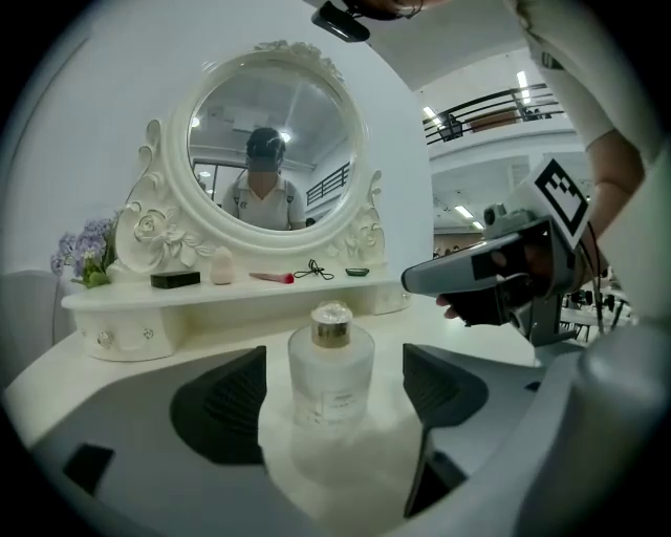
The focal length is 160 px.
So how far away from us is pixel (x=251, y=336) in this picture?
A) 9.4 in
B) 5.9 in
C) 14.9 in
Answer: A) 9.4 in
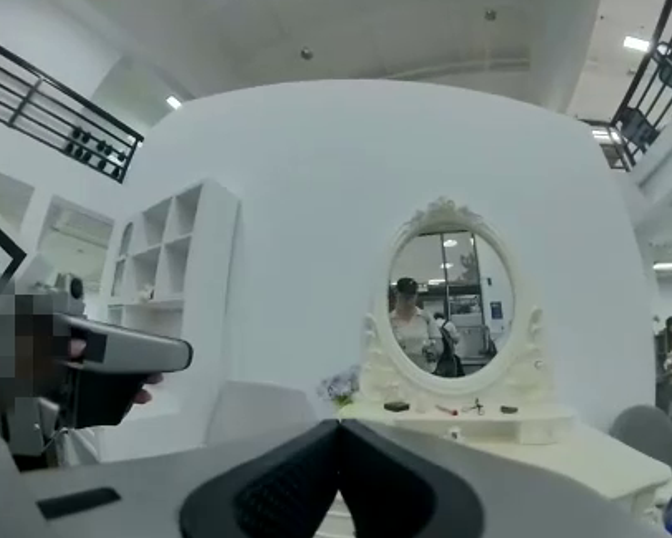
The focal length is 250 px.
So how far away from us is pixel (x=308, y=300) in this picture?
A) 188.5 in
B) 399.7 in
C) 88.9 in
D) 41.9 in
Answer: D) 41.9 in
